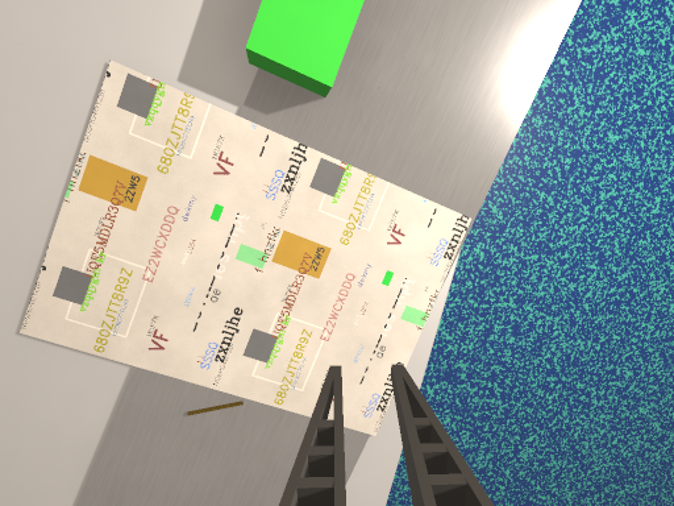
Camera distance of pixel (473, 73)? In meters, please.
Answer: 0.319m.
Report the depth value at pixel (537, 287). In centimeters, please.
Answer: 116.6cm.
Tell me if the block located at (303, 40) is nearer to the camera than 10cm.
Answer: No.
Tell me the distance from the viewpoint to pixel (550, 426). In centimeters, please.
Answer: 125.7cm.
